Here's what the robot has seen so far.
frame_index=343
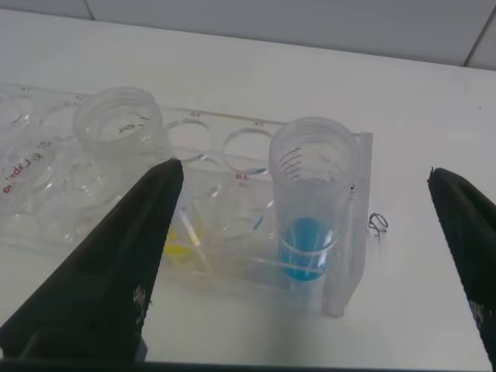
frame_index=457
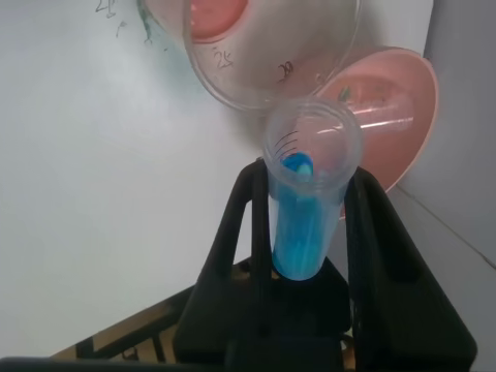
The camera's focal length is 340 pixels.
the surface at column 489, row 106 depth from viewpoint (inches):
11.1
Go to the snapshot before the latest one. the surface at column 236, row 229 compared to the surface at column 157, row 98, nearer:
surface at column 236, row 229
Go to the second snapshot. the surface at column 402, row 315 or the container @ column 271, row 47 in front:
surface at column 402, row 315
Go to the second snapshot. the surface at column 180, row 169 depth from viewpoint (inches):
11.2
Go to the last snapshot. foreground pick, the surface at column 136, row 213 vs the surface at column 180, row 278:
surface at column 136, row 213
